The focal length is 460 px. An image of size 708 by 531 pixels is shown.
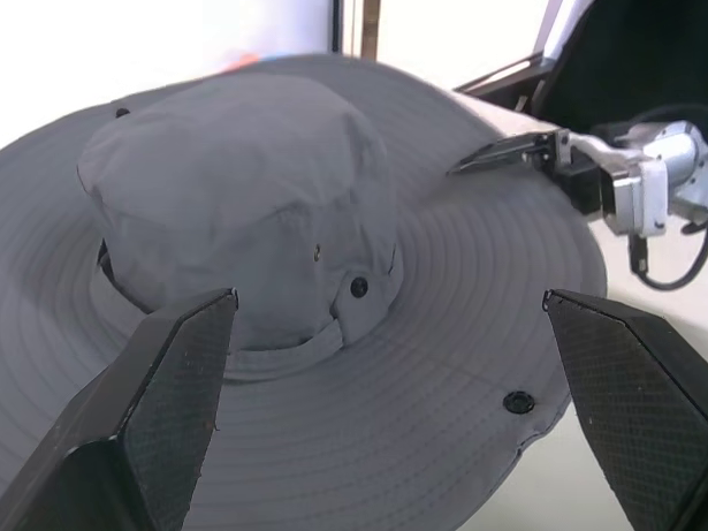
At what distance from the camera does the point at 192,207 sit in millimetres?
180

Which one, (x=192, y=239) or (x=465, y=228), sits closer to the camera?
(x=192, y=239)

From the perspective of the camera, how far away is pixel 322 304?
0.217m

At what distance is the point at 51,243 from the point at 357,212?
0.163 meters

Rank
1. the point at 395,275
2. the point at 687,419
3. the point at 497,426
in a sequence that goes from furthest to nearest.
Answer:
the point at 395,275 → the point at 497,426 → the point at 687,419

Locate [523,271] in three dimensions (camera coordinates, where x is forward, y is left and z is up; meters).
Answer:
(0.252, -0.094, -0.003)

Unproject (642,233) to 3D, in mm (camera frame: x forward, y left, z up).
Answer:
(266, -170, 19)

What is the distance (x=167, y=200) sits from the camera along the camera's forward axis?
0.180 m

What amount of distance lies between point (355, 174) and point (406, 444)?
0.120 meters

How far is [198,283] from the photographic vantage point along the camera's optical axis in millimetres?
185

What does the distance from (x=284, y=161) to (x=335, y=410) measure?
0.360 ft

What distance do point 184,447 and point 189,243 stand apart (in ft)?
0.389

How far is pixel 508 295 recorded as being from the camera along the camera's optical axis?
0.240 metres

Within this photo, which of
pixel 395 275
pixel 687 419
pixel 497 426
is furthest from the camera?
pixel 395 275

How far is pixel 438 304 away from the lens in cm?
24.4

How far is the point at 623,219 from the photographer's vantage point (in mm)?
266

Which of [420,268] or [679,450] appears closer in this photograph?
[679,450]

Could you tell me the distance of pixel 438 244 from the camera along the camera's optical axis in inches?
10.86

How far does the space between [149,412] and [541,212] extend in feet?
0.906

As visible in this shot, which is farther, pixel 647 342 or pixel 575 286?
pixel 575 286

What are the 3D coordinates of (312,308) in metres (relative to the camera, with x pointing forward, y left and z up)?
(0.212, 0.019, -0.020)

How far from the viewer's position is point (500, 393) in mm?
191

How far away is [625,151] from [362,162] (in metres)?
0.184
